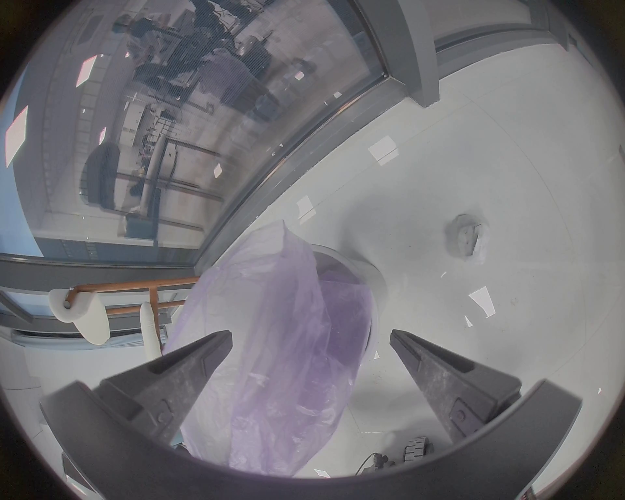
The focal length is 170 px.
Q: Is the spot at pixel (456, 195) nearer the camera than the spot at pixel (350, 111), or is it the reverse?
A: The spot at pixel (456, 195).
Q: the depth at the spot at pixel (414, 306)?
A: 36.9 cm.
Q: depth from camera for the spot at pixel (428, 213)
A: 36.1 cm.
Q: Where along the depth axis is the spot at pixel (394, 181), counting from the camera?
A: 41.1 cm.
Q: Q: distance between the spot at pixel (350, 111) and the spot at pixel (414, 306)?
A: 59.9 cm.
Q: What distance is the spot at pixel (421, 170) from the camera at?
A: 36.9 cm.
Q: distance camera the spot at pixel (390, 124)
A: 41.1 cm.
